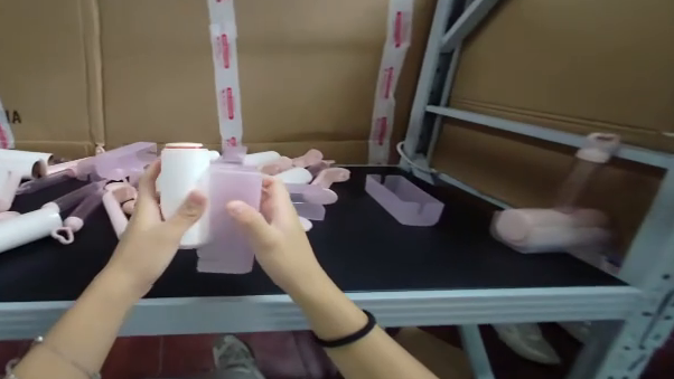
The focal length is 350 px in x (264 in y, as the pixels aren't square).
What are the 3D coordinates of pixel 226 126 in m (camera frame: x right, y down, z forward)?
(-0.189, -0.144, 0.644)

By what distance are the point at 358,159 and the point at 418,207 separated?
10.73 inches

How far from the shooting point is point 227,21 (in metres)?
0.527

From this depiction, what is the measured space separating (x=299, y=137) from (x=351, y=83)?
0.170 metres

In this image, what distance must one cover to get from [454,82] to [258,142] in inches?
15.26

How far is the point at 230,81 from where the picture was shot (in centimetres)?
59.7

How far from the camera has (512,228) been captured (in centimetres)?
57.4

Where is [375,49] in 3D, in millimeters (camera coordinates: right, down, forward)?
(84, -338, 683)

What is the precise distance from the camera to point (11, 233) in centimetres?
31.2

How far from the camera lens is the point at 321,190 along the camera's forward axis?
550 millimetres

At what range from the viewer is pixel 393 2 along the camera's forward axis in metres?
0.635

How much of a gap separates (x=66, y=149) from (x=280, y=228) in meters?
0.501

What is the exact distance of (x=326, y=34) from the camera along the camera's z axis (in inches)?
24.29

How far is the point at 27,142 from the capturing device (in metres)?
0.501

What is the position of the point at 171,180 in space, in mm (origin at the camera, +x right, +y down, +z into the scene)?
(-129, -3, 279)

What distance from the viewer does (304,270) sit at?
0.301m
